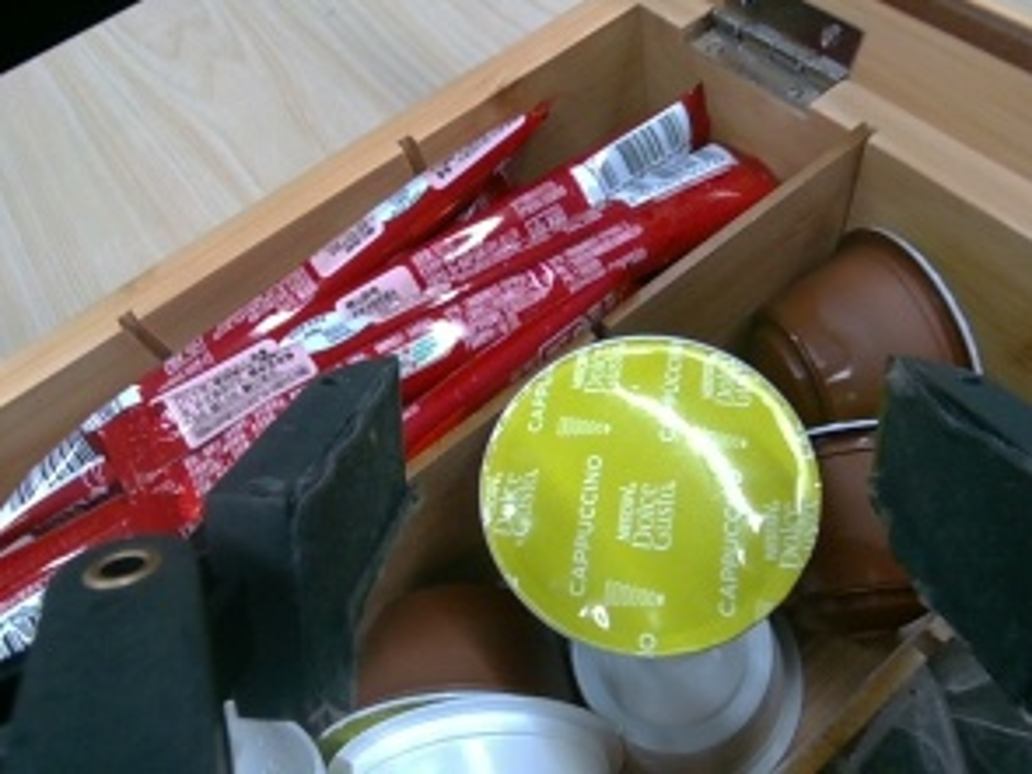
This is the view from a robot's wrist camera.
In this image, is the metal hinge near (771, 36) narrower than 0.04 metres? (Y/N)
Y
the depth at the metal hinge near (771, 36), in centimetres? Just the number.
17.3
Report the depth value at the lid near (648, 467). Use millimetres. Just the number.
119
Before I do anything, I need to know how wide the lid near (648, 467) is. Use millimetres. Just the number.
53
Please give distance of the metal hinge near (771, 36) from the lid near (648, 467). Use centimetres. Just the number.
11.0
